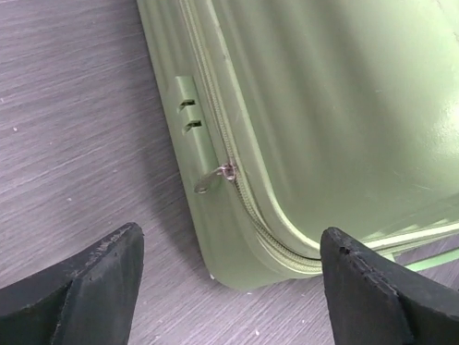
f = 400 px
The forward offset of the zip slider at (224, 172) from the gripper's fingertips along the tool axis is 0.078 m.
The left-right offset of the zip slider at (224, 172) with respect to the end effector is 0.005 m left.
